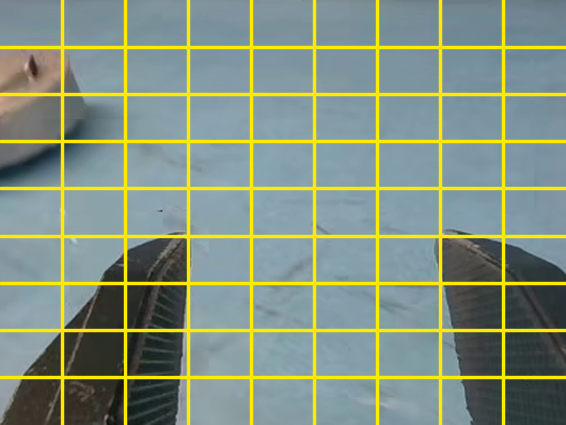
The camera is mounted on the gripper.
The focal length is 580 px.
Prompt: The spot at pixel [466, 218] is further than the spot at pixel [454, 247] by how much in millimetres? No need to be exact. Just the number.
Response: 118

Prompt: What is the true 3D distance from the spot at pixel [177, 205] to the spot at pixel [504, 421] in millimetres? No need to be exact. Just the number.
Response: 180

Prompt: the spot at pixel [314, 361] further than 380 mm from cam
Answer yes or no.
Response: no

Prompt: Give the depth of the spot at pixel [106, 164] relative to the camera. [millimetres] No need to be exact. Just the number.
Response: 273

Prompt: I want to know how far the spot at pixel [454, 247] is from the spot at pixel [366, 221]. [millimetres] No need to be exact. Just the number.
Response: 123

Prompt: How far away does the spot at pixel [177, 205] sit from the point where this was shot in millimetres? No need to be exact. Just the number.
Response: 242

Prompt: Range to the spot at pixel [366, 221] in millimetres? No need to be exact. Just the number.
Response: 222

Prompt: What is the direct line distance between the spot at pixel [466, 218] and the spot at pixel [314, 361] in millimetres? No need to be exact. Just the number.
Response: 85

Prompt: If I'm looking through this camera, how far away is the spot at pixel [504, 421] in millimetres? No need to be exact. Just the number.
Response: 82

